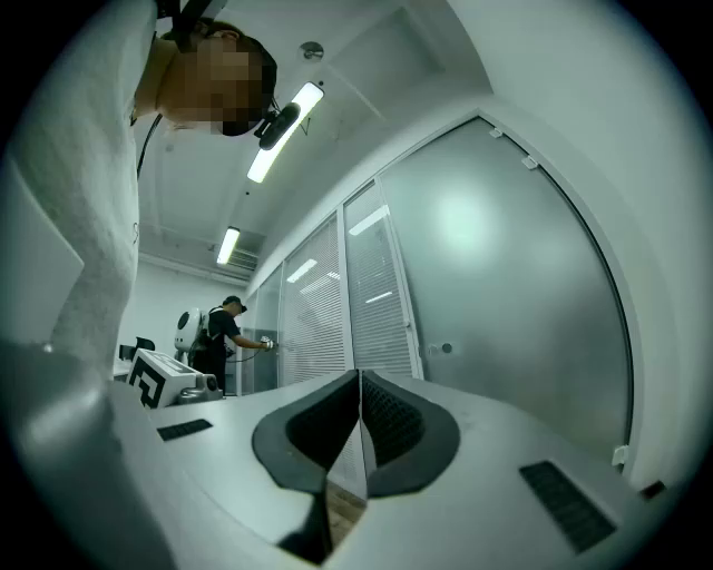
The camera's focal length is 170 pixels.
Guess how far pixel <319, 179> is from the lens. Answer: 2047 millimetres
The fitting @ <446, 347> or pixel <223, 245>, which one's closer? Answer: the fitting @ <446, 347>
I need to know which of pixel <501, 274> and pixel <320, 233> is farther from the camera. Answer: pixel <320, 233>
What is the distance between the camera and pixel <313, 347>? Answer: 1330 millimetres
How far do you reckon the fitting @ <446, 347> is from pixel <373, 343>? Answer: 395 millimetres
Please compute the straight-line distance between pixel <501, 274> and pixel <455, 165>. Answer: 672 millimetres
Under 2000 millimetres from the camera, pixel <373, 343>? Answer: yes
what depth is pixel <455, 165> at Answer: 752 millimetres
